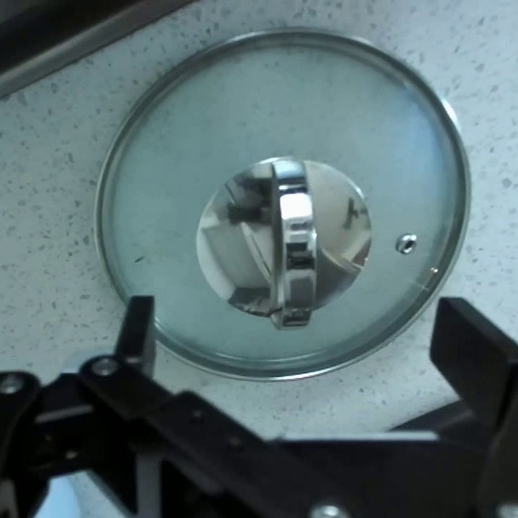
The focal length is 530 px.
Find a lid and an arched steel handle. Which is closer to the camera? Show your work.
Lid: pixel (245, 223), depth ~ 25.5 cm
Arched steel handle: pixel (296, 238), depth ~ 19.7 cm
Depths: 19.7 < 25.5
Answer: arched steel handle
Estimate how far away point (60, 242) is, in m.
0.256
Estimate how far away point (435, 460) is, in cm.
9.0
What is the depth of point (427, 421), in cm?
30.6
